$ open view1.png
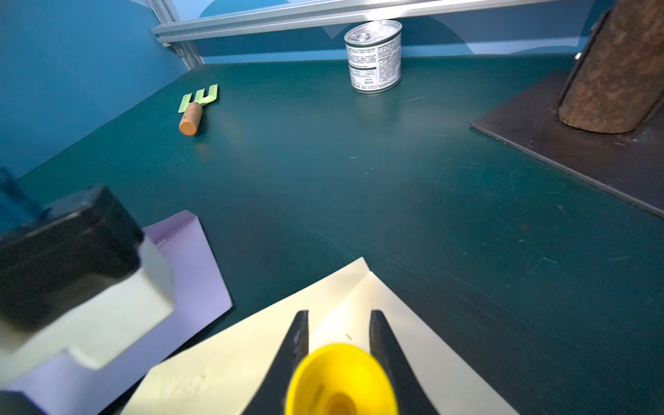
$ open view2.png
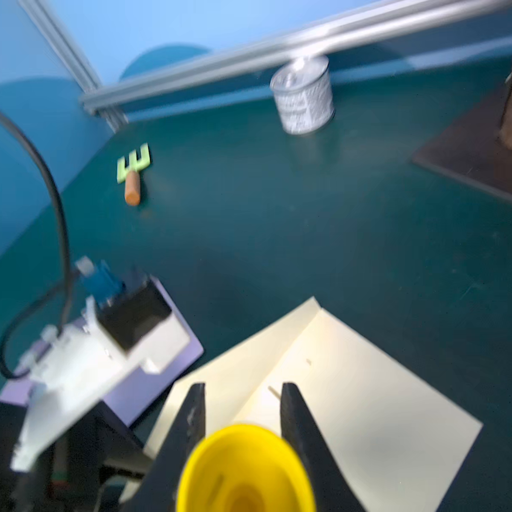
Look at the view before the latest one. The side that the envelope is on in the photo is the left.
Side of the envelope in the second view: right.
